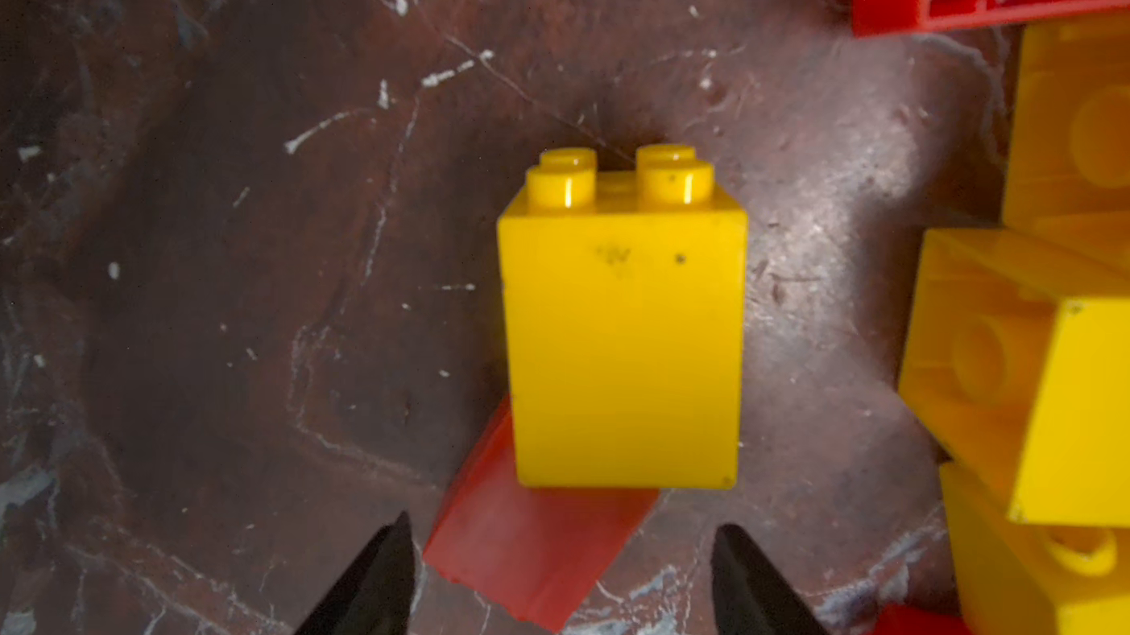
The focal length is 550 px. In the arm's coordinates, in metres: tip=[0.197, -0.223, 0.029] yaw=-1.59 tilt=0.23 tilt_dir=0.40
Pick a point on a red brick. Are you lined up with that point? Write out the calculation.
Red brick: pixel (528, 562)
Spot straight below the gripper: (561, 525)
Gap right in the image ~ -0.006 m
Gap up in the image ~ -0.009 m
Image right, in the arm's axes = (cos(yaw), sin(yaw)) = (cos(-1.59), sin(-1.59)) = (-0.019, -1.000)
Image up, in the arm's axes = (-sin(yaw), cos(yaw)) = (1.000, -0.019)
Move = gap right * image right + gap up * image up = -0.006 * (-0.019, -1.000) + (-0.009) * (1.000, -0.019) = (-0.009, 0.006) m
New position = tip + move = (0.197, -0.223) + (-0.009, 0.006) = (0.188, -0.217) m
Distance to move = sqrt((-0.009)**2 + 0.006**2) = 0.011 m
Lined up (within 0.02 m)? 0.011 < 0.02, so yes
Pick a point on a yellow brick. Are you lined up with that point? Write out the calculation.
Yellow brick: pixel (619, 336)
Spot straight below the gripper: (561, 525)
Gap right in the image ~ 0.010 m
Gap up in the image ~ 0.043 m
Image right, in the arm's axes = (cos(yaw), sin(yaw)) = (cos(-1.59), sin(-1.59)) = (-0.019, -1.000)
Image up, in the arm's axes = (-sin(yaw), cos(yaw)) = (1.000, -0.019)
Move = gap right * image right + gap up * image up = 0.010 * (-0.019, -1.000) + 0.043 * (1.000, -0.019) = (0.043, -0.011) m
New position = tip + move = (0.197, -0.223) + (0.043, -0.011) = (0.240, -0.234) m
Distance to move = sqrt(0.043**2 + (-0.011)**2) = 0.044 m
Lined up (within 0.02 m)? 0.044 >= 0.02, so no
